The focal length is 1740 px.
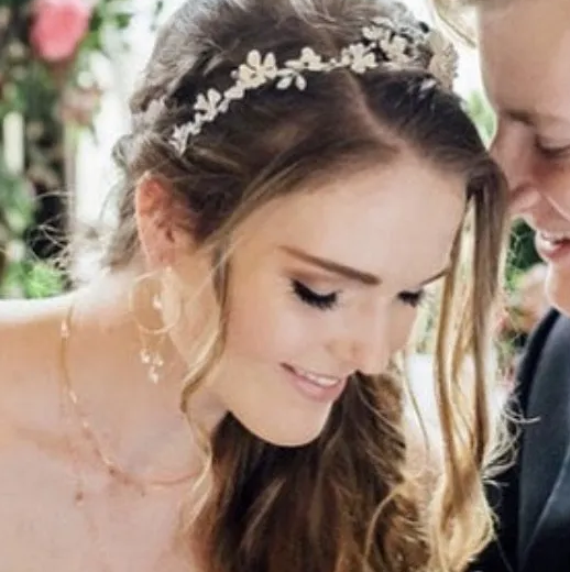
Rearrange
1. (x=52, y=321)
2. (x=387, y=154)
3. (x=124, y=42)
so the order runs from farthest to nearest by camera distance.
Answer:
(x=124, y=42) > (x=52, y=321) > (x=387, y=154)

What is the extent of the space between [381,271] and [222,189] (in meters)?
0.14

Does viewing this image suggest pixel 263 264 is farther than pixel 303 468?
No

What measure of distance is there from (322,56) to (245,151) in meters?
0.10

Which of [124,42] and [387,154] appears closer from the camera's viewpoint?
[387,154]

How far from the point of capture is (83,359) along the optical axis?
1603 mm

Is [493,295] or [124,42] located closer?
[493,295]

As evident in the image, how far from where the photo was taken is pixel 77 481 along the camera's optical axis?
1615 millimetres

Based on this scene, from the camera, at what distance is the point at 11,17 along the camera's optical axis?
2.26 meters

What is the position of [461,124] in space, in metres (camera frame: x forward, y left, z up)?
(1.40, -0.14, 0.13)

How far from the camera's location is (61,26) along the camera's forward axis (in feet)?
7.26

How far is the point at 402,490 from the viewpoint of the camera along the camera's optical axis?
166cm

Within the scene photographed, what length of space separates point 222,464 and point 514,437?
320mm

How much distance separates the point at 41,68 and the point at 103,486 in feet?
2.70

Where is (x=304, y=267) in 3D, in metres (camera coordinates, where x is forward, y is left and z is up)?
(1.38, -0.02, 0.01)

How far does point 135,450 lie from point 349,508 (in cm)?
21

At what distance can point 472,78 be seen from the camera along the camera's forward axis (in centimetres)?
241

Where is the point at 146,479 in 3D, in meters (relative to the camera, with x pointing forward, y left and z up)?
(1.64, 0.13, -0.18)

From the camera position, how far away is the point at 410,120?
1369 millimetres

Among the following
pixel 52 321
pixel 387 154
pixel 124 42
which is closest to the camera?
pixel 387 154

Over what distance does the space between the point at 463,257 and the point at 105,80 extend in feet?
3.45

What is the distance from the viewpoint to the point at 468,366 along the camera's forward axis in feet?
5.14

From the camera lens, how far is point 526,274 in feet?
7.09
